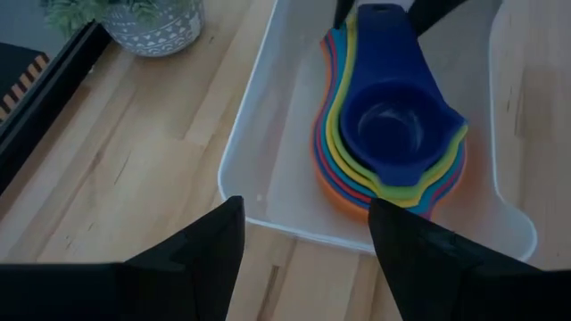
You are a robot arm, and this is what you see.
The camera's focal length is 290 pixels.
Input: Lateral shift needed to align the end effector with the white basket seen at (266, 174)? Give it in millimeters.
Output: Close to 26 mm left.
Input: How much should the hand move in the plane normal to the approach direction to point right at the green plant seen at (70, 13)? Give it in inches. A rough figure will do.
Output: Aligning the claw with the green plant seen at (70, 13) in the tool frame takes 6 in left and 3 in up.
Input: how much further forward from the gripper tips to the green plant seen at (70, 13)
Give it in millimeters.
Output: 120 mm in the pointing direction.
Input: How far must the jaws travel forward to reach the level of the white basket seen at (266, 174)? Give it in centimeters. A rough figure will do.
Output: Looks like 10 cm.
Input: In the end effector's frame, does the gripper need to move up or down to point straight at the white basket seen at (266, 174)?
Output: To aim directly at the white basket seen at (266, 174), the end effector must shift, in its own frame, down.
